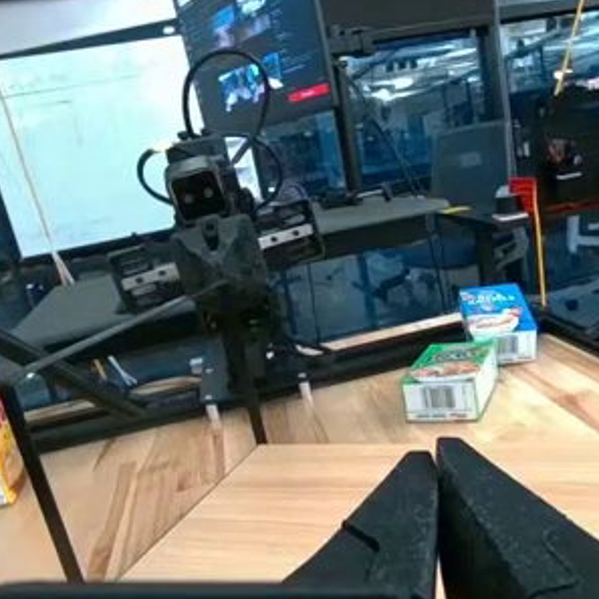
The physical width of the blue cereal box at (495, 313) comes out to 7.2 cm.
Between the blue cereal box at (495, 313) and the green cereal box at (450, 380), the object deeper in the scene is the blue cereal box.
